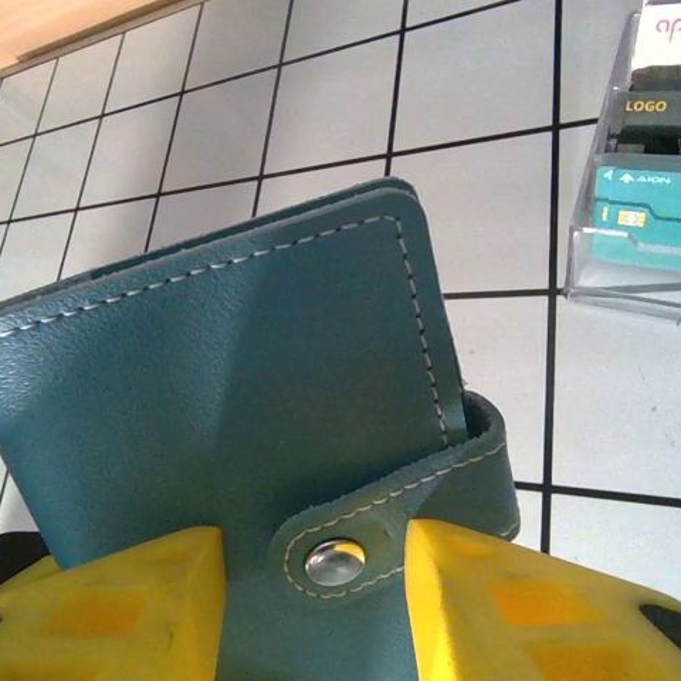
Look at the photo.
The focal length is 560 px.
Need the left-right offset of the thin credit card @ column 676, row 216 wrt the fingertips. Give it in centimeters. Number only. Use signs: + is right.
15.8

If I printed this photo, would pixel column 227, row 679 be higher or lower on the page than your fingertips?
lower

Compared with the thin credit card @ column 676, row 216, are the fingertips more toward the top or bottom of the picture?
bottom

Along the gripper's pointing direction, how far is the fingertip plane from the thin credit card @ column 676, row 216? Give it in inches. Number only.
6.7

